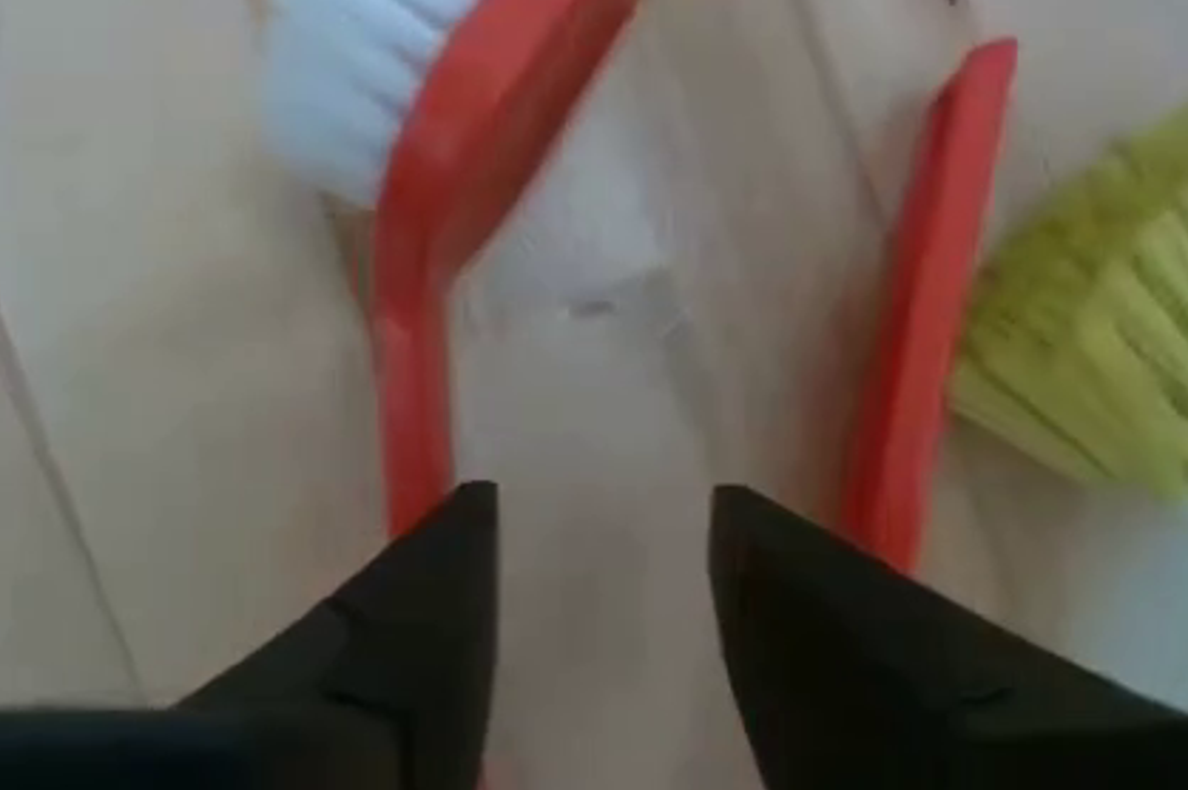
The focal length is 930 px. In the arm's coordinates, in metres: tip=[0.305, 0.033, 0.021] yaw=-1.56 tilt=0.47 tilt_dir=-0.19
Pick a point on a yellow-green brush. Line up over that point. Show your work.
Yellow-green brush: pixel (1161, 299)
Spot straight below the gripper: (569, 507)
Error right in the image ≈ 0.073 m
Error up in the image ≈ 0.027 m
Image right, in the arm's axes = (cos(yaw), sin(yaw)) = (cos(-1.56), sin(-1.56)) = (0.011, -1.000)
Image up, in the arm's axes = (-sin(yaw), cos(yaw)) = (1.000, 0.011)
Move = error right × image right + error up × image up = 0.073 × (0.011, -1.000) + 0.027 × (1.000, 0.011) = (0.028, -0.073) m
New position = tip + move = (0.305, 0.033) + (0.028, -0.073) = (0.333, -0.040) m
Length of the move = √(0.028² + (-0.073)²) = 0.078 m
Already lined up (within 0.02 m)? 0.078 ≥ 0.02, so no
